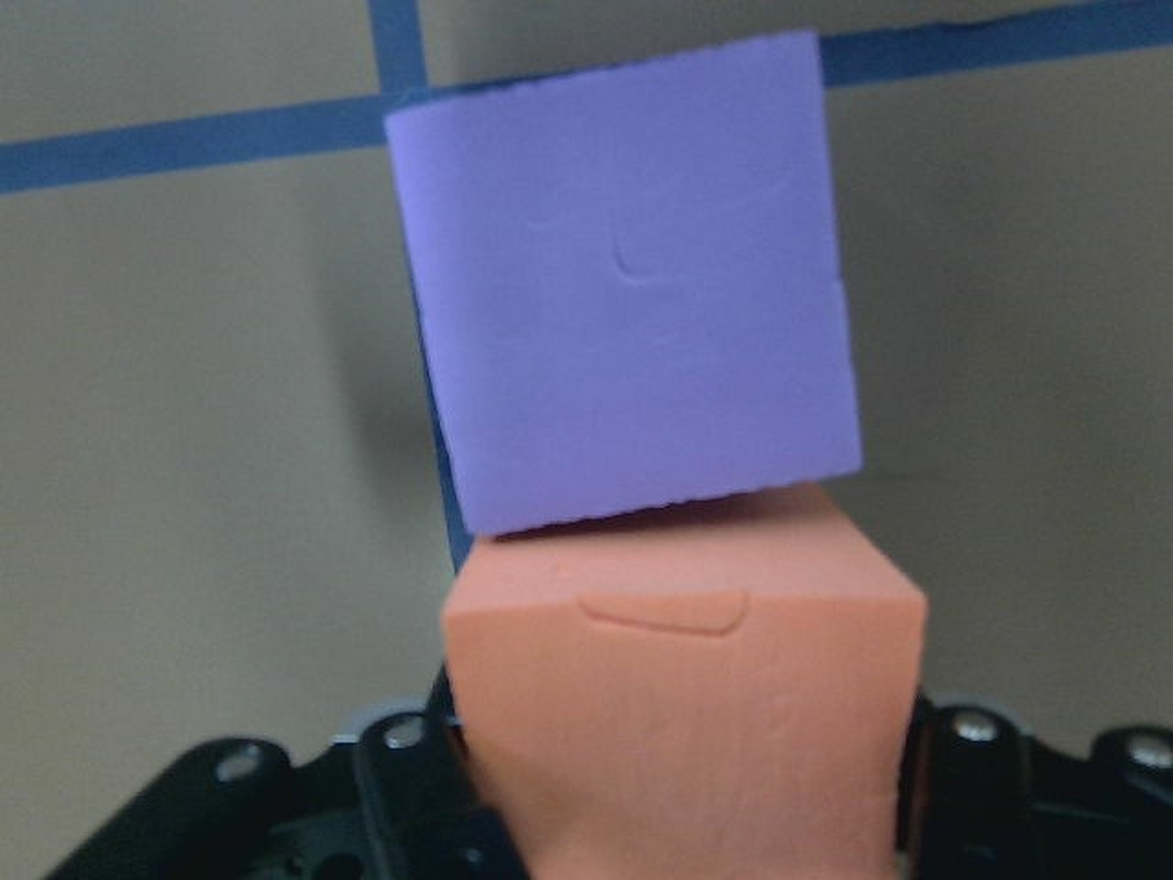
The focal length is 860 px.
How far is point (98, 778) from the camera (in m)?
0.206
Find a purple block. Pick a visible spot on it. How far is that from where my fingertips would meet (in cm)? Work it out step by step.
Where the fingertips would meet: pixel (663, 645), depth ≈ 15.9 cm
Purple block: pixel (631, 275), depth ≈ 11.7 cm
Ahead = object depth − fingertip depth = 11.7 − 15.9 = -4.2 cm
Right of the fingertips ≈ -0.7 cm
Down from the fingertips ≈ -6.1 cm
Straight-line distance = √(ahead² + right² + down²) = √((-4.2)² + (-0.7)² + (-6.1)²) = 7.4 cm
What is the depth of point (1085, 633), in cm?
19.2
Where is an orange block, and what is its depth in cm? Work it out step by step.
Position in the image: (686, 697)
Edges: (453, 683), (917, 683)
Size in the image = 917 − 453 = 464 px
Actual size ≈ 5.6 cm
Depth = focal length × actual size / size in the image = 860 × 5.6 / 464 = 10.4 cm
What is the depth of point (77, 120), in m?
0.176
